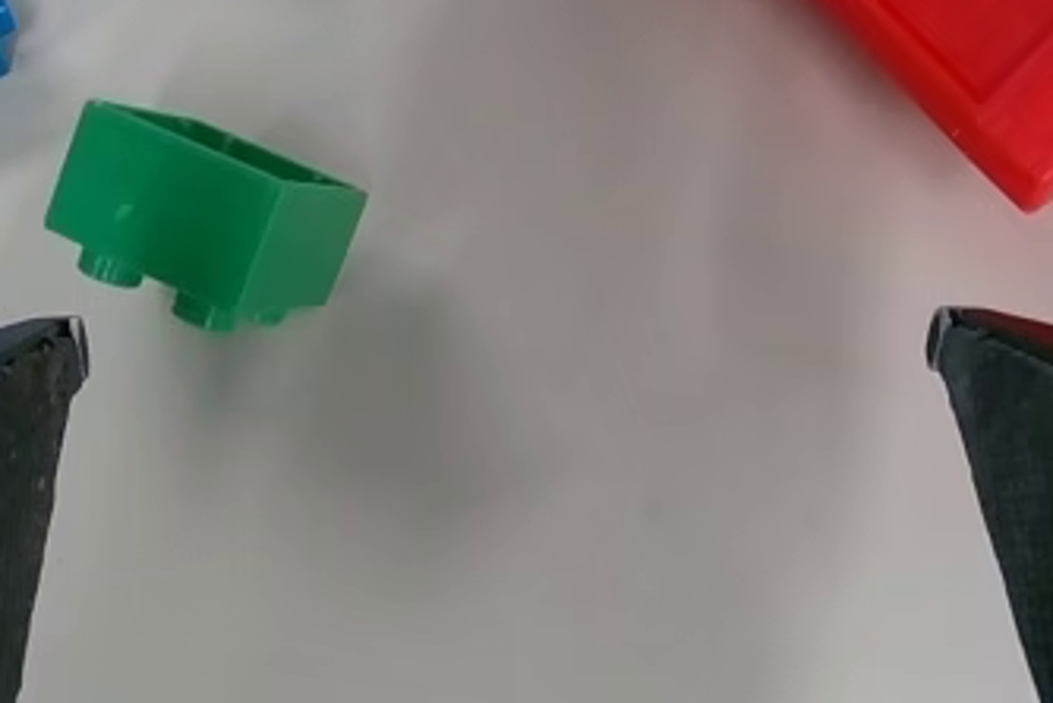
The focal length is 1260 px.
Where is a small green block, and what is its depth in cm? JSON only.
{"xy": [209, 212], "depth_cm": 16.4}
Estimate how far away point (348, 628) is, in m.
0.167
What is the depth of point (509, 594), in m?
0.169
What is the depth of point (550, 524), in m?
0.174
